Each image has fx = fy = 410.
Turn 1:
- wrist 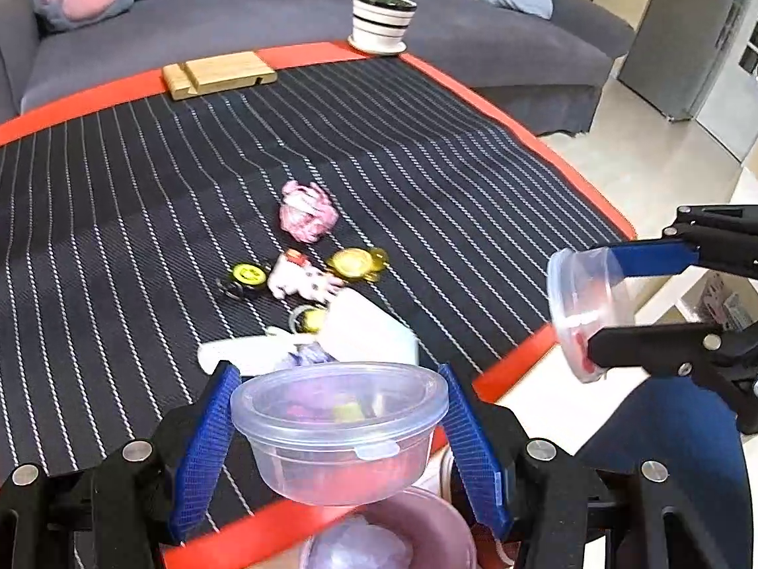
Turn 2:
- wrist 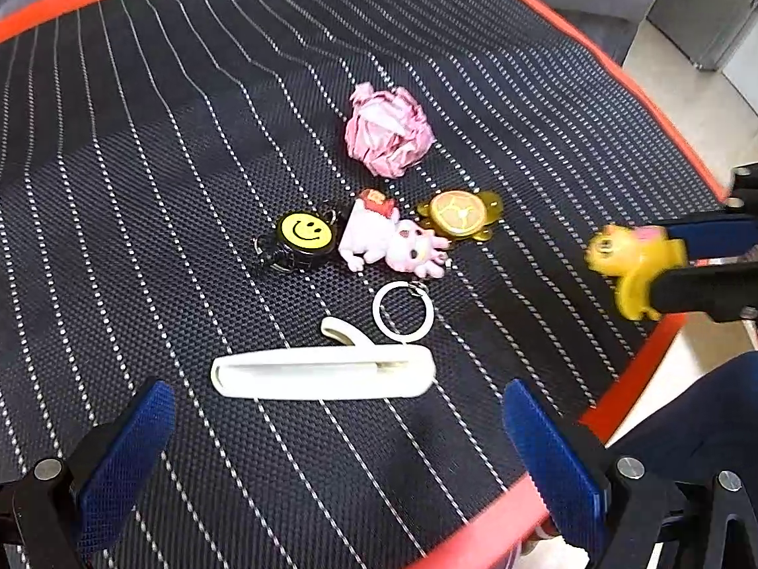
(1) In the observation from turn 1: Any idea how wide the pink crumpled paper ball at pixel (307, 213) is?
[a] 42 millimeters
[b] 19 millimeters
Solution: [a] 42 millimeters
